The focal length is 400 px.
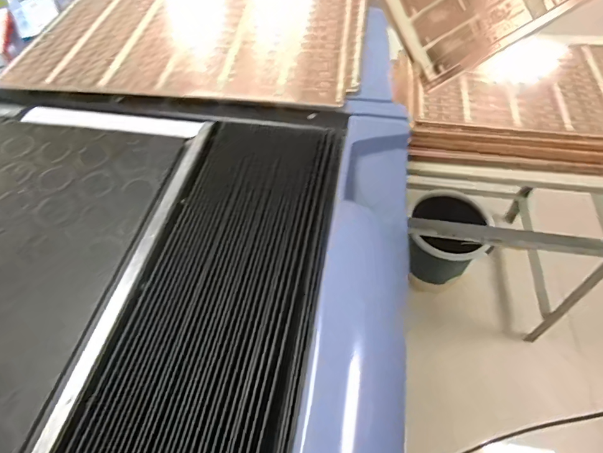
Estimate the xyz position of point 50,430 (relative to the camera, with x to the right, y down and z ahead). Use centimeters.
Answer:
(-19.5, 15.8, 31.0)

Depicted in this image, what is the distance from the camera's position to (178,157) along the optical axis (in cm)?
49.6

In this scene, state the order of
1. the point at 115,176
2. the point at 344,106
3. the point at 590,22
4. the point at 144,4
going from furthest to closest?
the point at 590,22 > the point at 144,4 > the point at 344,106 > the point at 115,176

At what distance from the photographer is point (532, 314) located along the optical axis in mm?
1258

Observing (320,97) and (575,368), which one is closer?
(320,97)

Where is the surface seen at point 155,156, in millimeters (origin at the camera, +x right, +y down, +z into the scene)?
(-184, -89, 495)

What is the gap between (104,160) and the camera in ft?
1.60

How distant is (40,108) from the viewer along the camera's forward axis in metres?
0.55

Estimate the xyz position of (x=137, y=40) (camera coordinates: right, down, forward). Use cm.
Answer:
(-26.2, -29.7, 62.2)

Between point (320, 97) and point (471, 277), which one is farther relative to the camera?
point (471, 277)

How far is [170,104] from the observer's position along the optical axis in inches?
20.74

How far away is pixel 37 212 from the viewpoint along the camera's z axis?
439 mm

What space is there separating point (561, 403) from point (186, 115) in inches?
53.58

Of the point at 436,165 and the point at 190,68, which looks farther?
the point at 436,165

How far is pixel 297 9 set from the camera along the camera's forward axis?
65.7cm

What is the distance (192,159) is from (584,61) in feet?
2.65

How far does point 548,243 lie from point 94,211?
3.025 ft

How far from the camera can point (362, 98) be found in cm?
53.8

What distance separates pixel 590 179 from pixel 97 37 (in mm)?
890

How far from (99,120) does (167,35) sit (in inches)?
7.82

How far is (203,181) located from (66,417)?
0.26 m

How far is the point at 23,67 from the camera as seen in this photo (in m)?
0.59

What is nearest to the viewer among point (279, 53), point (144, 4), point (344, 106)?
point (344, 106)
